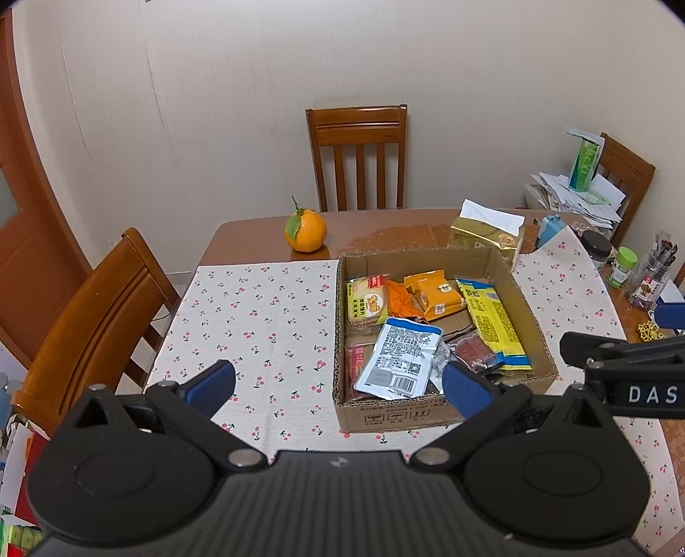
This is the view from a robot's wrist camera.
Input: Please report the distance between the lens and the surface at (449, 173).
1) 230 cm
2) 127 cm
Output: 2) 127 cm
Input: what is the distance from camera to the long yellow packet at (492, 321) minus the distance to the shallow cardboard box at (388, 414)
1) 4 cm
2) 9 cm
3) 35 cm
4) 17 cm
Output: 2) 9 cm
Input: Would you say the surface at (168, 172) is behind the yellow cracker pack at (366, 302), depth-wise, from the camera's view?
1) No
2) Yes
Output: 2) Yes
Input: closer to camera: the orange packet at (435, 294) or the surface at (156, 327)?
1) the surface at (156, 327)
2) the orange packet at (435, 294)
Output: 2) the orange packet at (435, 294)
